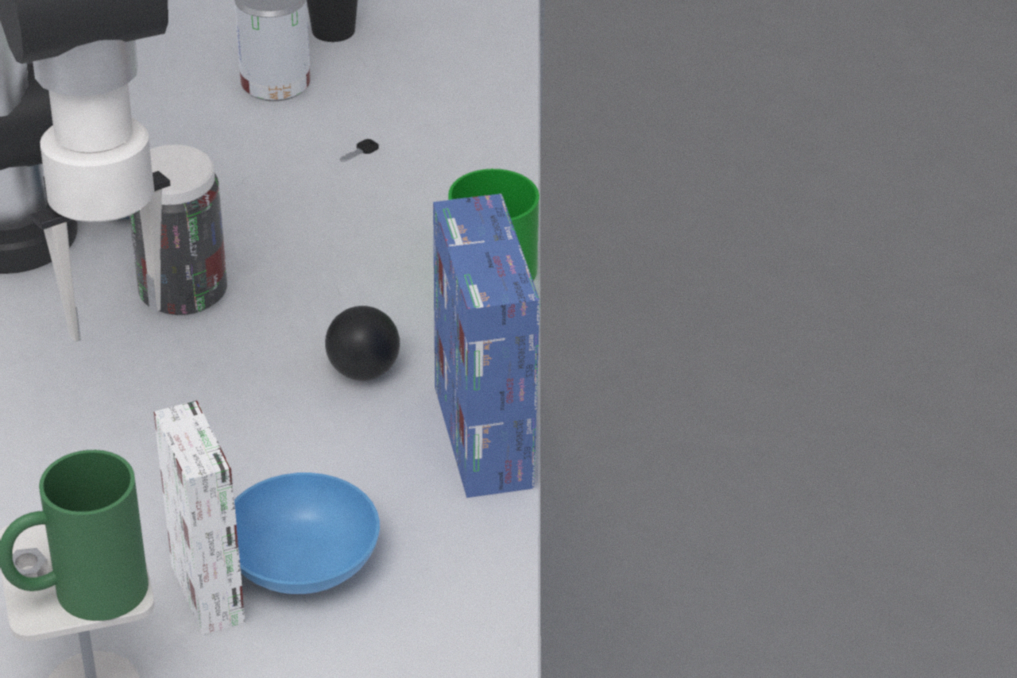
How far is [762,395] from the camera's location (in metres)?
3.19

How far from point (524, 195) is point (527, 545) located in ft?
1.33

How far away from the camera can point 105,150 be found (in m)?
1.59

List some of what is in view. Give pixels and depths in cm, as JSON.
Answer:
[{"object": "key", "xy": [361, 148], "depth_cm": 227.2}]

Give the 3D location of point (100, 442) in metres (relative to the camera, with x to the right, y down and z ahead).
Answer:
(-0.355, 0.090, 1.930)

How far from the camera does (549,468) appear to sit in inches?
120.77

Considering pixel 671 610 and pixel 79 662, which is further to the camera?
pixel 671 610

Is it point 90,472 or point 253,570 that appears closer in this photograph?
point 90,472

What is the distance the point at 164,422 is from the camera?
5.568 ft

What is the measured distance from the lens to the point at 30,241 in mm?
2093

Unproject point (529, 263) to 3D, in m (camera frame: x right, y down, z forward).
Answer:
(0.020, -0.071, 2.090)

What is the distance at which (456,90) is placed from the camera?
7.753ft

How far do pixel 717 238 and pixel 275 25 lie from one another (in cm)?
133.6

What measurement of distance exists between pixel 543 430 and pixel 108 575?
1.60 m

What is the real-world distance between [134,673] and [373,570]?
216 mm

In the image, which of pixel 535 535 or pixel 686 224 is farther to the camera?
pixel 686 224

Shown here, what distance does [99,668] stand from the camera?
5.643 feet

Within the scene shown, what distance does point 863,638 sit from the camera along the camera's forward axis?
283.1cm
